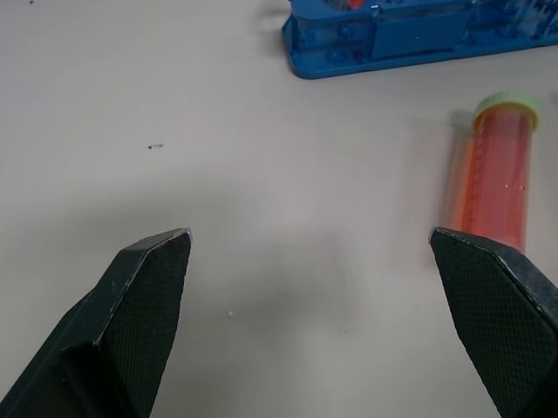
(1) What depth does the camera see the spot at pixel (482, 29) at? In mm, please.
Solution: 251 mm
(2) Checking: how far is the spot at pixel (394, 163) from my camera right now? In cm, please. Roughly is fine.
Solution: 19 cm
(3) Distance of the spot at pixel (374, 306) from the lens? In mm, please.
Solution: 143 mm
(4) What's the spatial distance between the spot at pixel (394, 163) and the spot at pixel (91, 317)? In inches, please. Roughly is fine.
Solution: 7 in
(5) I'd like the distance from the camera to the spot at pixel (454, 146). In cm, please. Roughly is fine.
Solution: 20 cm
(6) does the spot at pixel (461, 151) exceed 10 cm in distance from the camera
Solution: Yes
